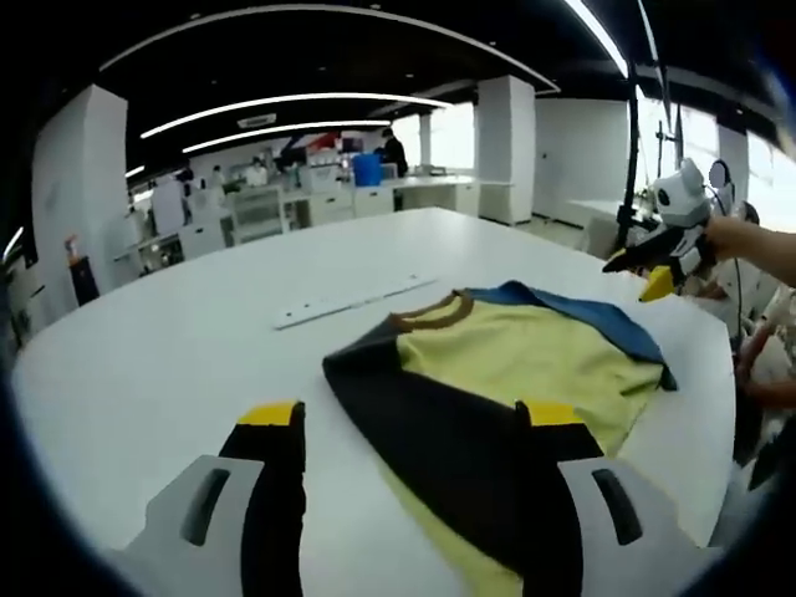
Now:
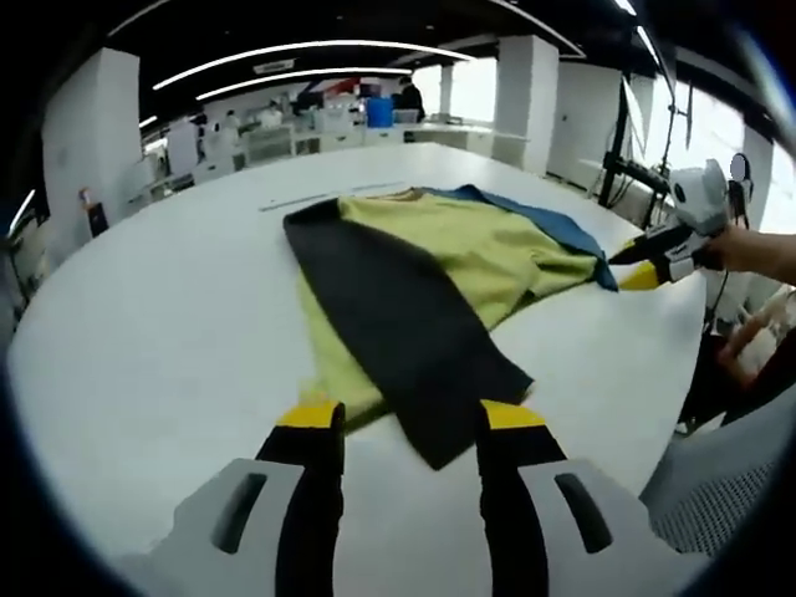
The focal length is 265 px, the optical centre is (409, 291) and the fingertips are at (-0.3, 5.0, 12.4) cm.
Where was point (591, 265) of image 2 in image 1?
[659, 375]
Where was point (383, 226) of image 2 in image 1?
[459, 380]
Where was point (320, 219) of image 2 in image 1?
[372, 370]
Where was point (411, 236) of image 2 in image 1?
[491, 387]
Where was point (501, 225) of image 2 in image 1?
[573, 344]
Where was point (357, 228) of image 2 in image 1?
[432, 389]
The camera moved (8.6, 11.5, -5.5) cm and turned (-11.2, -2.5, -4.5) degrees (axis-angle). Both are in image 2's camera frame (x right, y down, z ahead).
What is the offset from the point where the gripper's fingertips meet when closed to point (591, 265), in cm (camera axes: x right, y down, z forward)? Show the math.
Match in image 1: (659, 375)
Lens distortion: too large to triangulate
Depth ≈ 25.1 cm
Right of the camera ≈ 20.9 cm
Down from the camera ≈ -3.0 cm
From the fingertips = (right, down, depth) - fingertips = (20.9, -3.0, 25.1) - (-0.3, 5.0, 12.4) = (21.2, -8.0, 12.7) cm
Between the fingers? no
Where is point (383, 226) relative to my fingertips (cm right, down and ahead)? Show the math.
Match in image 1: (459, 380)
Lens distortion: small
With the camera's turn undone = (459, 380) rotated by (11.2, 2.5, 4.5) degrees = (464, 330)
Disparity in y = 330 - 226 = 104 px
Pixels from centre = 330 - 291 = 39 px
Depth = (focal length * move down - pixels from centre * move ahead) / disparity = (265 * 11.5 - 39 * (-5.5)) / 104 = (3047.5 - (-214.5)) / 104 = 3262 / 104 = 31.4 cm
Right of the camera = (x - centre x) * depth / focal length = (383 - 409) * 31.4 / 265 = -3.1 cm
Down from the camera = (y - centre y) * depth / focal length = (226 - 291) * 31.4 / 265 = -7.7 cm
From the fingertips = (right, down, depth) - fingertips = (-3.1, -7.7, 31.4) - (-0.3, 5.0, 12.4) = (-2.8, -12.7, 19.0) cm
Between the fingers? no
